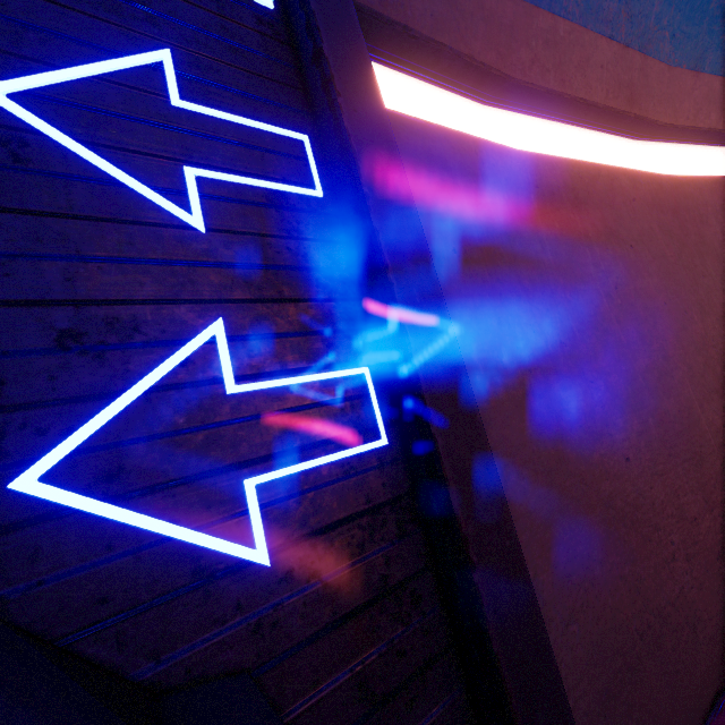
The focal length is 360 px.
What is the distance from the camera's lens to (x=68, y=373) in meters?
1.25

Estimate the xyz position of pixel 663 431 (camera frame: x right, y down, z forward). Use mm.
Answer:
(3633, 828, 4379)

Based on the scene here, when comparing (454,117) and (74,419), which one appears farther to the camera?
(454,117)

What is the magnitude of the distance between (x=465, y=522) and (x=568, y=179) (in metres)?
5.13

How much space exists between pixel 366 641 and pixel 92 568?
108 cm

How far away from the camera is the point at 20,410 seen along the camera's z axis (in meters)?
1.15

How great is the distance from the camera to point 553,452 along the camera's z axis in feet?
11.1

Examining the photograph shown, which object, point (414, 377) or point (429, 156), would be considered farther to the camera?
point (429, 156)

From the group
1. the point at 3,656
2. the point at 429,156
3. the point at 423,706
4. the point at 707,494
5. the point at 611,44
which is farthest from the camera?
the point at 611,44

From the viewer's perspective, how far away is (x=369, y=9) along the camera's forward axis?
3.35m

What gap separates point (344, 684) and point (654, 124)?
8651mm

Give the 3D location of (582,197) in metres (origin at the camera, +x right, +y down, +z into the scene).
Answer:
(3.04, -2.28, 5.01)

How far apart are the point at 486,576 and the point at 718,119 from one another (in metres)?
9.61

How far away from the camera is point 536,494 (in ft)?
10.2

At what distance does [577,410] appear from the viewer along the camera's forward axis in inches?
148

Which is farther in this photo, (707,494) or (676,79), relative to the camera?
(676,79)

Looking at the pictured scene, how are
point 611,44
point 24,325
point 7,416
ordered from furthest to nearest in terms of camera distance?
point 611,44 → point 24,325 → point 7,416

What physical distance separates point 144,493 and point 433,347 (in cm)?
142

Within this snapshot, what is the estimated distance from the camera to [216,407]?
1.47 m

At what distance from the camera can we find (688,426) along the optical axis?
462 centimetres

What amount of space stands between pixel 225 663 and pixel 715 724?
16.0 ft

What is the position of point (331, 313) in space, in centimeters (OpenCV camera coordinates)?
(-16, -26, 191)

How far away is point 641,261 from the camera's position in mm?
5254
